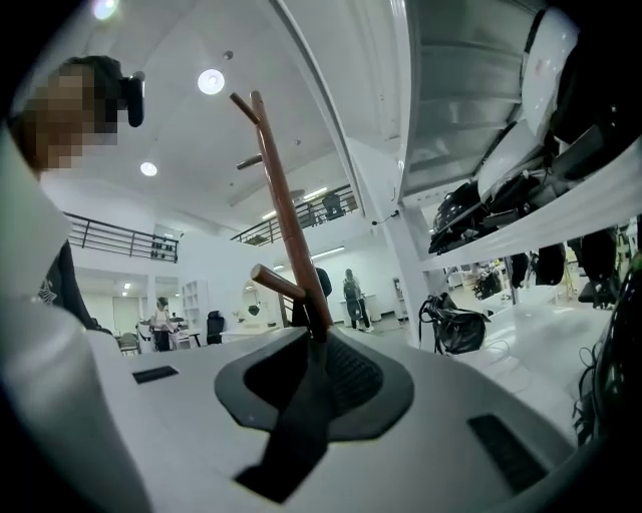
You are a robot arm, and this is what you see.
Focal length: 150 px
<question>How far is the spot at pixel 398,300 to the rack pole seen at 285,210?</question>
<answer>13.7 feet</answer>
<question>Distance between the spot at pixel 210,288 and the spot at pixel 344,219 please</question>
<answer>11.5 feet</answer>
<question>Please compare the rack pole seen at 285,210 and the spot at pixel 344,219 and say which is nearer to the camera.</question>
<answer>the rack pole seen at 285,210</answer>
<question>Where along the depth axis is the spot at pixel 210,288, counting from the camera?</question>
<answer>9.0 feet</answer>
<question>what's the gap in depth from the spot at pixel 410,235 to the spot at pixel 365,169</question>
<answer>0.7 feet</answer>
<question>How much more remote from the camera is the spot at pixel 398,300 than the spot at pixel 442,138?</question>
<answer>10.5 feet</answer>
